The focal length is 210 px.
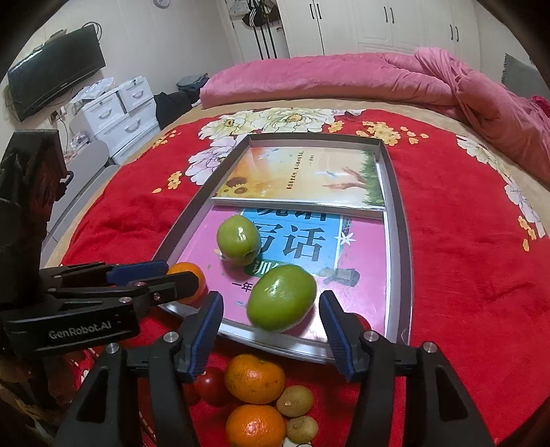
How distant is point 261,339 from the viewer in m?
0.156

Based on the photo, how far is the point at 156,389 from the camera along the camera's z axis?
0.151ft

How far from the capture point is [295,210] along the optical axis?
9.19 inches

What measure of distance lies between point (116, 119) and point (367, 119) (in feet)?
4.644

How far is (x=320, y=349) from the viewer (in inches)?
5.46

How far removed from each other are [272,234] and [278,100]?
22.69 inches

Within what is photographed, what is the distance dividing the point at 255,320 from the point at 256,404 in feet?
0.207

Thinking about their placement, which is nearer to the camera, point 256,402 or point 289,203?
point 256,402

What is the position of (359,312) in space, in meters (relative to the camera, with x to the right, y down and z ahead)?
(0.070, 0.058, 0.153)

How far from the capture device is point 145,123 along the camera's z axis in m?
1.119

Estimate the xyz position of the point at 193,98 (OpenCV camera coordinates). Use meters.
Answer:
(-0.682, -1.209, 1.410)

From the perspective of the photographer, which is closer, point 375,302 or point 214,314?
point 214,314

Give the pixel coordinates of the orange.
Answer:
(200,289)

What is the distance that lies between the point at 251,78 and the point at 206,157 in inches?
19.05

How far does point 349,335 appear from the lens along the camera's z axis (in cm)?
7.6

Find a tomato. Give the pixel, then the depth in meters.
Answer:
(211, 385), 0.123 meters

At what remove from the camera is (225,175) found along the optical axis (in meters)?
0.289

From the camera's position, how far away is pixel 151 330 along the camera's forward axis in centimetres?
16.8

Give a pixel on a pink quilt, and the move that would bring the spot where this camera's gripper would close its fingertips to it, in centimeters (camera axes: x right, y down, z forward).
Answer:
[344,82], offset (21.4, -51.2, 34.8)

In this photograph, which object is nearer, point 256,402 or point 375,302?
point 256,402

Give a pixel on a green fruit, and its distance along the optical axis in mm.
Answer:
[282, 297], 135 mm
